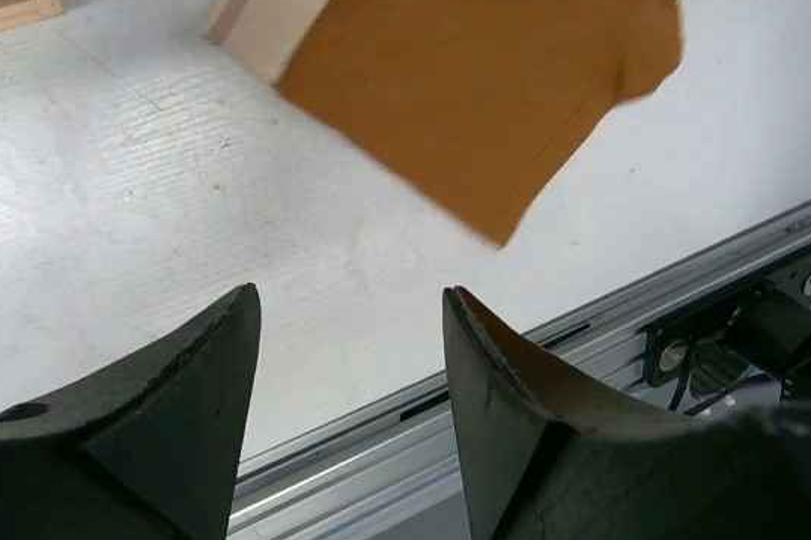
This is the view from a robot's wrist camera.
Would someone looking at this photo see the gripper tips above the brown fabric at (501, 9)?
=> no
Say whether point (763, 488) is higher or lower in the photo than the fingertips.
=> lower
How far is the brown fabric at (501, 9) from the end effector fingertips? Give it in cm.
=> 19.3 cm
